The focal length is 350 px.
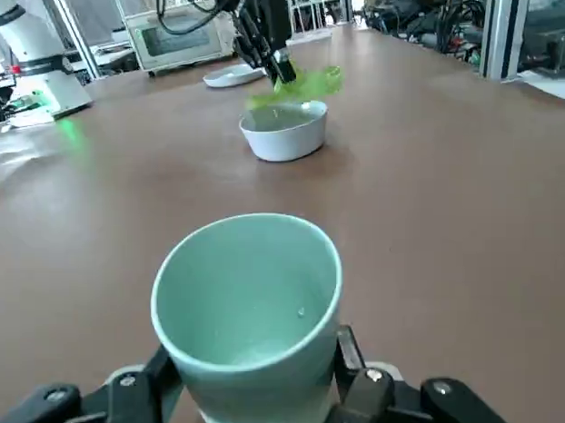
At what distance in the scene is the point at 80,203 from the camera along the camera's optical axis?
46.9 cm

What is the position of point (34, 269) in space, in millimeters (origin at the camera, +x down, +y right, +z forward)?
(59, -253, 356)

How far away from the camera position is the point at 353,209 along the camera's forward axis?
0.338 metres

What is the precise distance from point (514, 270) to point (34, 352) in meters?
0.352

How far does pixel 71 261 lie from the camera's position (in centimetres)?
35.4

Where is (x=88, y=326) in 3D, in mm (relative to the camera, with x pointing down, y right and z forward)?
(90, -151, 272)

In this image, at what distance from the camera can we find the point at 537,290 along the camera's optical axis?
0.732 ft

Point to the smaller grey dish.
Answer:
(283,129)

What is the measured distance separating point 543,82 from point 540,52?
77mm

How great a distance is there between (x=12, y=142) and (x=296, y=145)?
0.794 meters

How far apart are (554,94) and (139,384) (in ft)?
1.941

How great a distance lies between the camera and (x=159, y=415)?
4.40 inches

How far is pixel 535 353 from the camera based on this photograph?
190 mm

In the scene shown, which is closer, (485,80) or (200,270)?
(200,270)

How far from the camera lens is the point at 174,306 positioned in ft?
0.424

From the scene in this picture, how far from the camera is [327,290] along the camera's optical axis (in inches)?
5.28

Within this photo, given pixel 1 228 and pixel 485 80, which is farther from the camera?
pixel 485 80

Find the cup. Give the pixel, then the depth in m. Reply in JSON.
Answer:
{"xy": [250, 303], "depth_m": 0.163}
